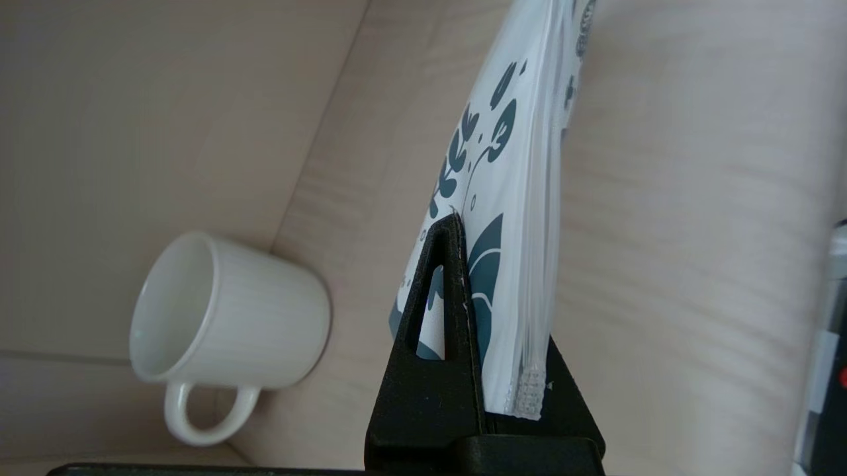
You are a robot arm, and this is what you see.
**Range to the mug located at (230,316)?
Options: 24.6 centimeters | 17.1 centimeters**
24.6 centimeters

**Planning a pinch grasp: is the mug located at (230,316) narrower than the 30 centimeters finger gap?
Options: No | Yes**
Yes

